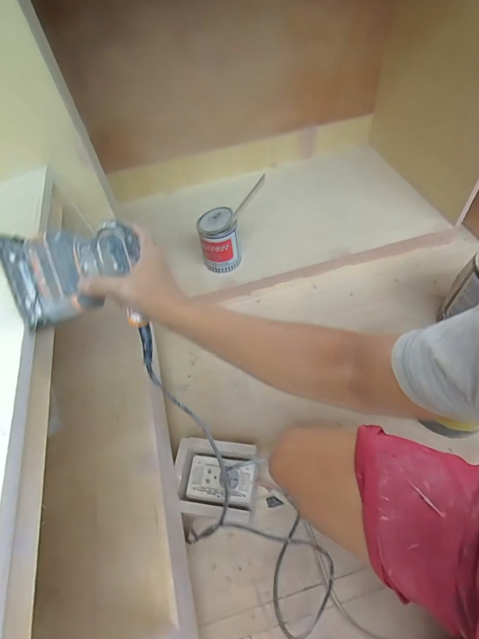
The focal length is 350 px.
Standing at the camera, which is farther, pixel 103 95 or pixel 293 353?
pixel 103 95

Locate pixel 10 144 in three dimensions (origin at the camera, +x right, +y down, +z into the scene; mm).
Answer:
(-345, -263, 523)

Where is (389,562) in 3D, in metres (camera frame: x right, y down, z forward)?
(0.187, 0.301, 0.430)

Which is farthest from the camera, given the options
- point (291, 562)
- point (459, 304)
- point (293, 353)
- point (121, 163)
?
point (121, 163)

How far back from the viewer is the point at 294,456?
0.53m

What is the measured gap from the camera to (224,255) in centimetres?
90.4

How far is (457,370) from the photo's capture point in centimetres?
24.4

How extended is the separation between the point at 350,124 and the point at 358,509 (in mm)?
1147

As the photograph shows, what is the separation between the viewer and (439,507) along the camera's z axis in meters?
0.41

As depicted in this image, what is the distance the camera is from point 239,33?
965 millimetres

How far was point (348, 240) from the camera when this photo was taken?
3.414ft

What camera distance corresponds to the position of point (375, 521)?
43.9cm

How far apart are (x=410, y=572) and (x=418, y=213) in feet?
3.04

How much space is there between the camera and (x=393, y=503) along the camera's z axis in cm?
43.1

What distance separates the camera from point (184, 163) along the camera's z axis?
3.919 feet

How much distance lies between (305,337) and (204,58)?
108.2 cm

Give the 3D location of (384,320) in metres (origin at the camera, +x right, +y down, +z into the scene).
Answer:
(0.400, 0.003, 0.956)

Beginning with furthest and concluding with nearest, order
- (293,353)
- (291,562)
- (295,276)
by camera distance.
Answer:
1. (295,276)
2. (291,562)
3. (293,353)

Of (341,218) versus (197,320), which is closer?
(197,320)

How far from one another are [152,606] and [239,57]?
135.4 centimetres

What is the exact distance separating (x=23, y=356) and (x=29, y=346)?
0.048 ft

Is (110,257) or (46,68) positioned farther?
(46,68)

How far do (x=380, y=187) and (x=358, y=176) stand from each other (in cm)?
7.7
